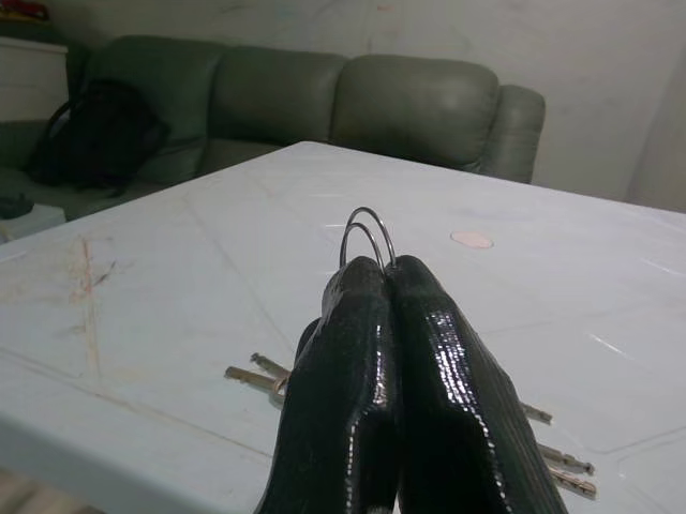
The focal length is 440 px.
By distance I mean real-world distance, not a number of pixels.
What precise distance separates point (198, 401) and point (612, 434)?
0.755 feet

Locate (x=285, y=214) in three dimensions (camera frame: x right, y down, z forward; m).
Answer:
(-0.064, -0.040, 0.503)

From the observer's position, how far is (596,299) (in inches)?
15.48

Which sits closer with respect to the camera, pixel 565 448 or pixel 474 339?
pixel 474 339

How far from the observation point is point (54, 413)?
0.215 meters

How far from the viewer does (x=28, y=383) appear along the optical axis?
231 mm

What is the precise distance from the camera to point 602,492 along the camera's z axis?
20.6cm

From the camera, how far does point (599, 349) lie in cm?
31.7

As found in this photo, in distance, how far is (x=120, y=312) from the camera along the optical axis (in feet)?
0.978

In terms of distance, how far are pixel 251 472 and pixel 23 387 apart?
0.134m

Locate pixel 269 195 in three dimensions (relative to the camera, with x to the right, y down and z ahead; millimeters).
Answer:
(-93, -70, 564)

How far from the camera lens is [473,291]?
0.380 m

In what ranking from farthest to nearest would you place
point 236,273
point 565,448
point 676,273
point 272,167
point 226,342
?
point 272,167 → point 676,273 → point 236,273 → point 226,342 → point 565,448

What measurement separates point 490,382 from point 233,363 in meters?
0.224

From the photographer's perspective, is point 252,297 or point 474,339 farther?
point 252,297

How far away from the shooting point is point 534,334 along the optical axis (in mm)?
327

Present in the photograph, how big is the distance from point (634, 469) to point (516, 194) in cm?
62.9
